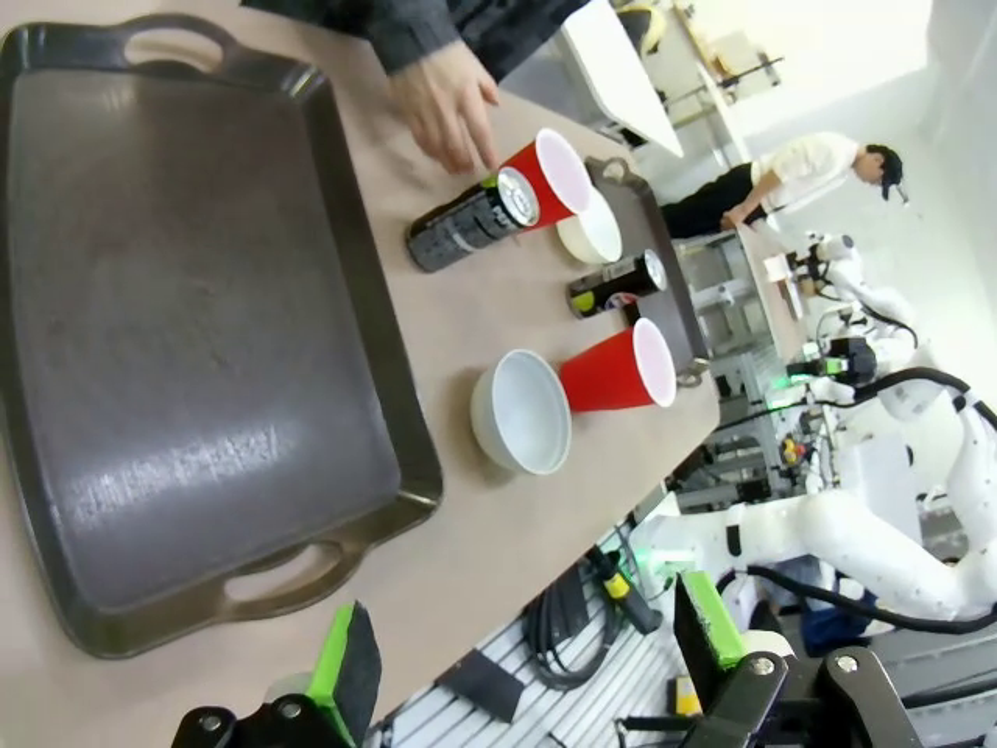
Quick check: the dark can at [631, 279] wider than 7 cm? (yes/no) No
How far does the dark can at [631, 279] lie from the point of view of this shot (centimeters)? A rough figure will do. 63
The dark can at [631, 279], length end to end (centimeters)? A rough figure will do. 12
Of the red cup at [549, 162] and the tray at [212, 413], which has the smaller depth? tray
